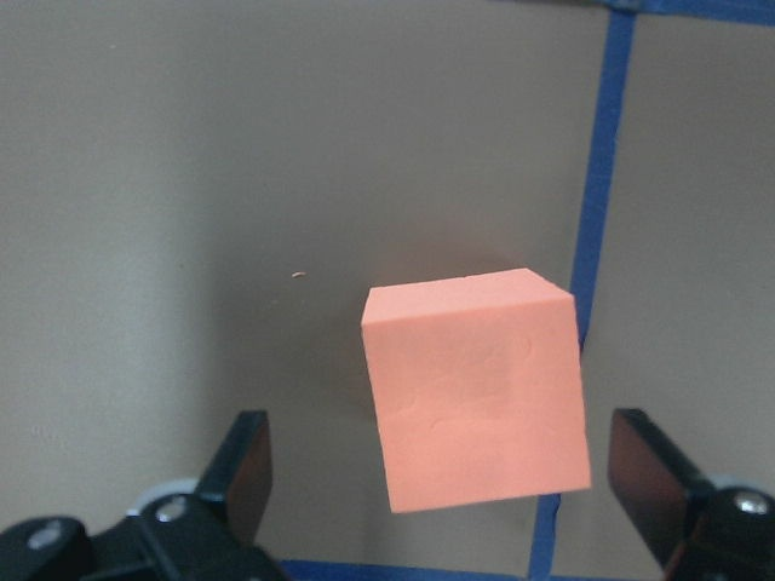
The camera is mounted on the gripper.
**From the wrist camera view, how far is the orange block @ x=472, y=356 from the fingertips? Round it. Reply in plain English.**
The orange block @ x=472, y=356 sits 2 inches from the gripper's fingertips.

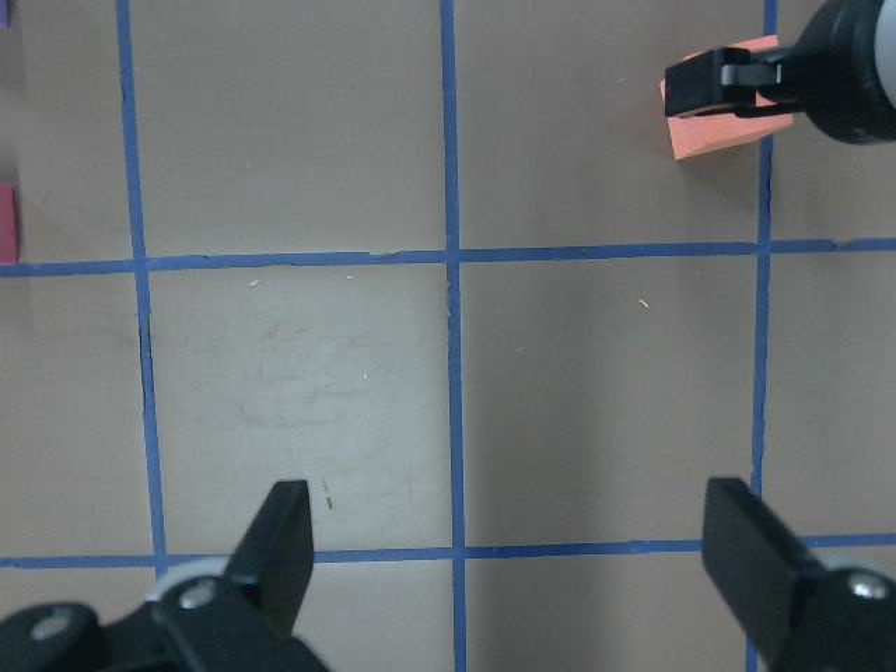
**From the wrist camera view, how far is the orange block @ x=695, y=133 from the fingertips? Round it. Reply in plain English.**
The orange block @ x=695, y=133 sits 15 inches from the gripper's fingertips.

